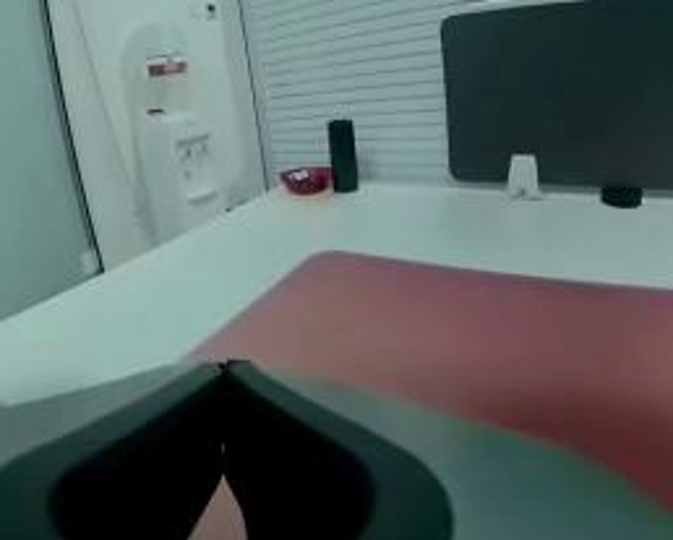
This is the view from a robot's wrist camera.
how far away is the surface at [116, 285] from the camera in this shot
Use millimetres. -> ~405 mm.
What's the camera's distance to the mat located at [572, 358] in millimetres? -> ~269 mm.
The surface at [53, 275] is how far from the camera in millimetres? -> ~1289 mm.
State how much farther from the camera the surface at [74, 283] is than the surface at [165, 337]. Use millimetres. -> ~1044 mm.
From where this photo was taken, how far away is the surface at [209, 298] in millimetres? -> ~383 mm.
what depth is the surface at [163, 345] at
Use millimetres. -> ~317 mm.
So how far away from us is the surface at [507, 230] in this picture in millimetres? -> ~467 mm.
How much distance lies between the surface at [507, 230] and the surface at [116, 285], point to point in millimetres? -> ~454 mm.
